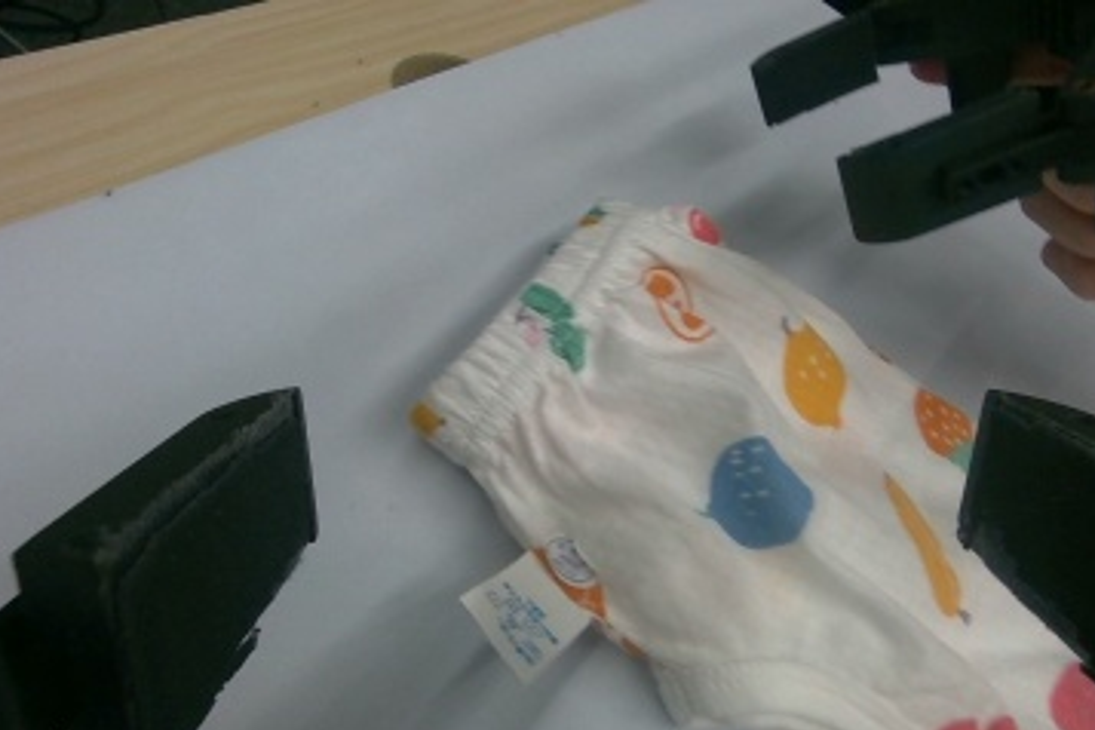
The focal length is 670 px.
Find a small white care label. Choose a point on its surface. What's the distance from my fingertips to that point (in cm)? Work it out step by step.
Where the fingertips would meet: at (633, 412), depth ≈ 11.4 cm
Small white care label: at (535, 621), depth ≈ 14.2 cm
Ahead = object depth - fingertip depth = 14.2 - 11.4 = 2.8 cm
Right of the fingertips ≈ -1.9 cm
Down from the fingertips ≈ 4.7 cm
Straight-line distance = √(ahead² + right² + down²) = √(2.8² + (-1.9)² + 4.7²) = 5.8 cm
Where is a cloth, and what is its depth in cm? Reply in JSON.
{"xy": [703, 452], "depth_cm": 16.8}
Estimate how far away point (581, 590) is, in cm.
15.3
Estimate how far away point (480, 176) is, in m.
0.241
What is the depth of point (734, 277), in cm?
19.7
